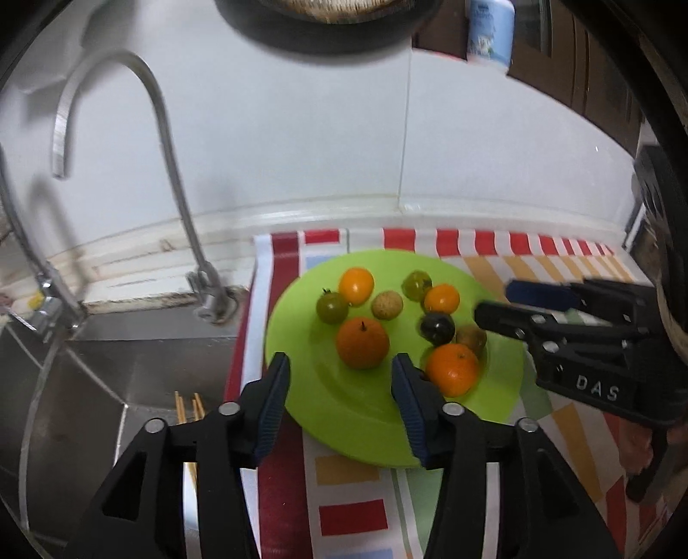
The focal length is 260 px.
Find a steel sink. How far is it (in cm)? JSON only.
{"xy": [128, 366], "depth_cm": 21.4}
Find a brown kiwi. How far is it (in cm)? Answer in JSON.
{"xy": [471, 338], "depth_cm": 19.0}
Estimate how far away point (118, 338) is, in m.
0.236
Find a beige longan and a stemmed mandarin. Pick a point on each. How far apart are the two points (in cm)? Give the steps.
Beige longan: pixel (387, 305), depth ≈ 22.5 cm
Stemmed mandarin: pixel (362, 342), depth ≈ 18.3 cm
Offset across the image ≈ 3.4 cm
Depth offset = 22.5 - 18.3 = 4.2 cm
Straight-line distance = sqrt(offset across the image^2 + depth offset^2) = sqrt(3.4^2 + 4.2^2) = 5.4 cm
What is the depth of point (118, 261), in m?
0.285
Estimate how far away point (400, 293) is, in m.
0.259
